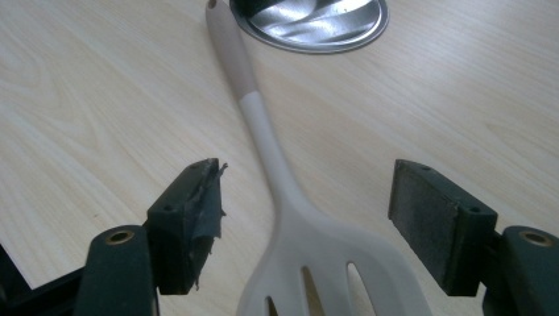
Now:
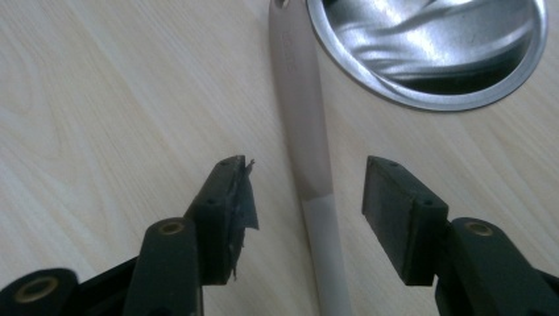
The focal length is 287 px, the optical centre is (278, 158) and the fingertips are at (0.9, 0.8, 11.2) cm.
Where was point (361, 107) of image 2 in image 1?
[276, 57]
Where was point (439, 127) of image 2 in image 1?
[333, 61]
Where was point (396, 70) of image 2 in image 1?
[298, 35]
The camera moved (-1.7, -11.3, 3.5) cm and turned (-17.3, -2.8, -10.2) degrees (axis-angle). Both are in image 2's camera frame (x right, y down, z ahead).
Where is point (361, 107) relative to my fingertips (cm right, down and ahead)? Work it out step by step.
Match in image 1: (276, 57)
Lens distortion: small
Corrected for the turn = (276, 57) rotated by (17.3, 2.8, 10.2) degrees = (321, -53)
Shift in y = -53 - 107 = -160 px
Pixels from centre = -53 - 158 = -211 px
Depth = (focal length * move down - pixels from centre * move ahead) / shift = (287 * (-11.3) - (-211) * 3.5) / (-160) = (-3243.1 - (-738.5)) / (-160) = -2504.6 / (-160) = 15.7 cm
Right of the camera = (x - centre x) * depth / focal length = (361 - 278) * 15.7 / 287 = 4.5 cm
Down from the camera = (y - centre y) * depth / focal length = (107 - 158) * 15.7 / 287 = -2.8 cm
Offset = (right, down, depth) - fingertips = (4.5, -2.8, 15.7) - (0.9, 0.8, 11.2) = (3.6, -3.6, 4.5) cm
Is that point where the fingertips would close? no
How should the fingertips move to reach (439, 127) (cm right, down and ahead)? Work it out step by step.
Match in image 1: (333, 61)
Lens distortion: small
Corrected for the turn = (333, 61) rotated by (17.3, 2.8, 10.2) degrees = (386, -36)
Shift in y = -36 - 127 = -163 px
Pixels from centre = -36 - 158 = -194 px
Depth = (focal length * move down - pixels from centre * move ahead) / shift = (287 * (-11.3) - (-194) * 3.5) / (-163) = (-3243.1 - (-679)) / (-163) = -2564.1 / (-163) = 15.7 cm
Right of the camera = (x - centre x) * depth / focal length = (439 - 278) * 15.7 / 287 = 8.8 cm
Down from the camera = (y - centre y) * depth / focal length = (127 - 158) * 15.7 / 287 = -1.7 cm
Offset = (right, down, depth) - fingertips = (8.8, -1.7, 15.7) - (0.9, 0.8, 11.2) = (7.9, -2.5, 4.5) cm
Is that point where the fingertips would close? no
